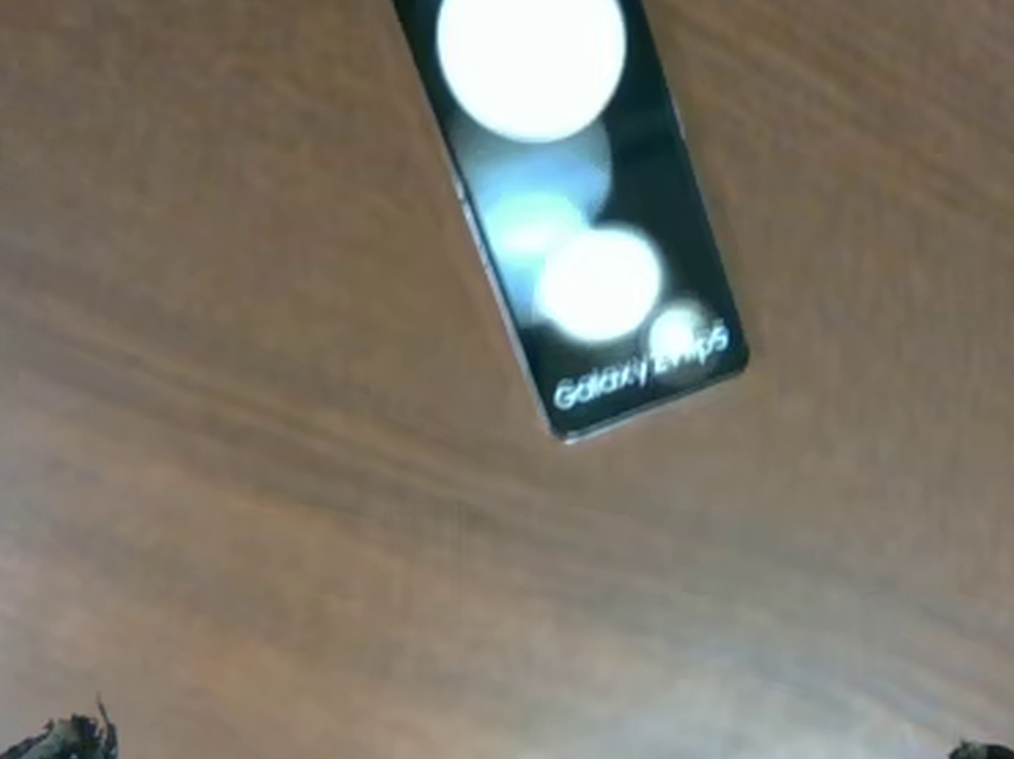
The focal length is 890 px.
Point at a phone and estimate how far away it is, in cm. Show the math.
Position in the image: (535, 58)
Endpoints: (468, 214), (683, 141)
Size in the image = √((683 − 468)² + (214 − 141)²) = 227 px
Real size ≈ 7.3 cm
Depth = focal length × real size / size in the image = 890 × 7.3 / 227 = 28.6 cm
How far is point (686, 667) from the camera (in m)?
0.32
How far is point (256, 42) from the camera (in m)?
0.27
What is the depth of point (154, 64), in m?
0.27
